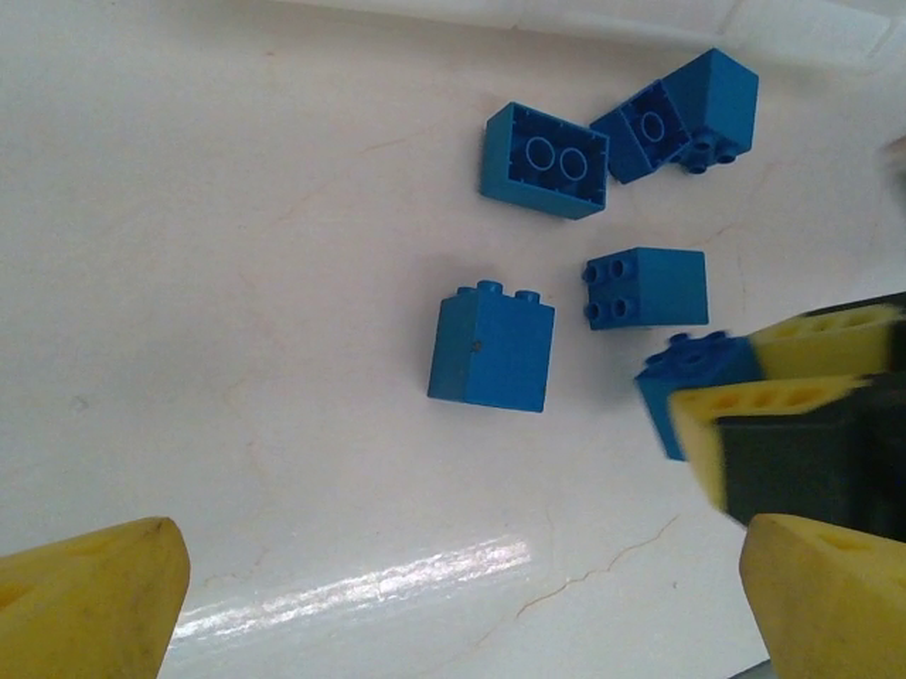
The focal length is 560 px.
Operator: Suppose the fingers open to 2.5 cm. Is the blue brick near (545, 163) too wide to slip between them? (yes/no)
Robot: Yes.
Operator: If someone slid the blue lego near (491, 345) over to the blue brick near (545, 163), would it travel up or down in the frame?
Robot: Up.
